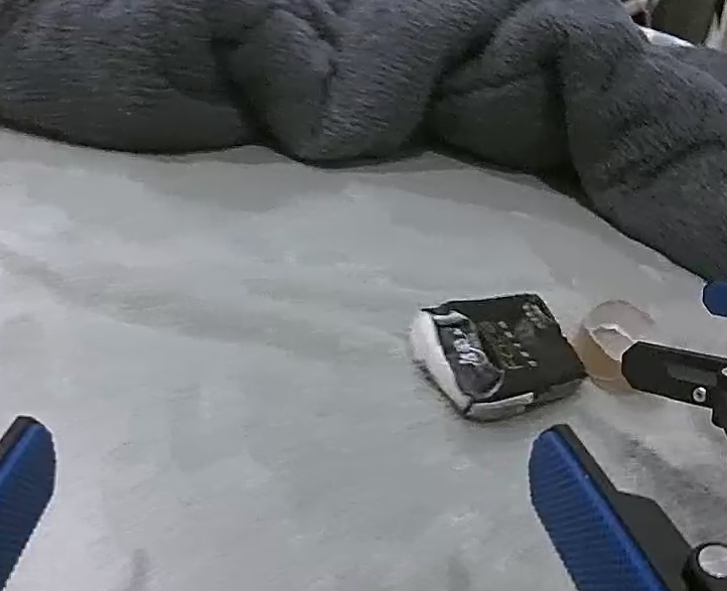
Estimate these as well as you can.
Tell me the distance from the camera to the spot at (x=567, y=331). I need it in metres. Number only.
0.316
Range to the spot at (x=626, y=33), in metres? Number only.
0.396
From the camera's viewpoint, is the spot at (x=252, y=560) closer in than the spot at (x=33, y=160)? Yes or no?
Yes
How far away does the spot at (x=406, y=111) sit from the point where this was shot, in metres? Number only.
0.438
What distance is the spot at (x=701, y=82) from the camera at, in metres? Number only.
0.406
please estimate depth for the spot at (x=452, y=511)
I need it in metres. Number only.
0.211
